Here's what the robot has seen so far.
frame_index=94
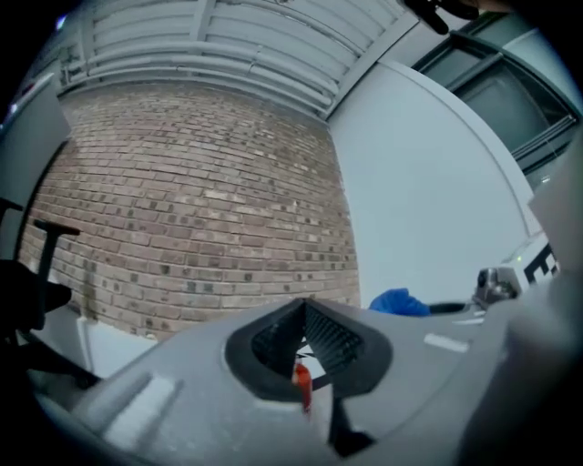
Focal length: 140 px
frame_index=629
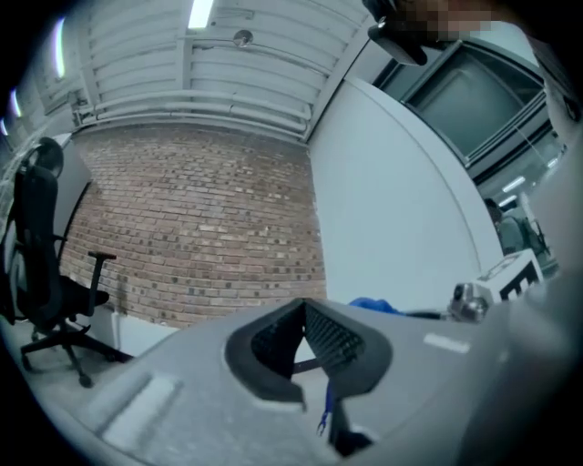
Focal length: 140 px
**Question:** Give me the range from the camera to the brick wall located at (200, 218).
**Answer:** About 90.7 cm.

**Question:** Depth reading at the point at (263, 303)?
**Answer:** About 86.8 cm.

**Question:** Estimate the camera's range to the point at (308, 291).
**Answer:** About 101.9 cm.

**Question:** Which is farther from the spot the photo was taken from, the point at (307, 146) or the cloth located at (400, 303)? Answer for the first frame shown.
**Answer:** The point at (307, 146).

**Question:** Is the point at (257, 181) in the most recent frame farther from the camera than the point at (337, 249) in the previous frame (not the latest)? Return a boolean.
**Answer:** True

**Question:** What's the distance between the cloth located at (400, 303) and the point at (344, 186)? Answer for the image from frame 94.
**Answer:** About 121.7 cm.

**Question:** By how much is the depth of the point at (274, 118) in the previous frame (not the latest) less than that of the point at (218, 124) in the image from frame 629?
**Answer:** 27.0 cm.

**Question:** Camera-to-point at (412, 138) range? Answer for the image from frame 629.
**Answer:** About 51.0 cm.

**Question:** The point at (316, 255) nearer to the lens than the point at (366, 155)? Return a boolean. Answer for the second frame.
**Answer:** False

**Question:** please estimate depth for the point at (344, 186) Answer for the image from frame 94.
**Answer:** About 117.8 cm.

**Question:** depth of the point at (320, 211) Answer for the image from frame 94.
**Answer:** About 93.4 cm.

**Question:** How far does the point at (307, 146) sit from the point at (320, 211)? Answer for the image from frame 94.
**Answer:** About 66.3 cm.

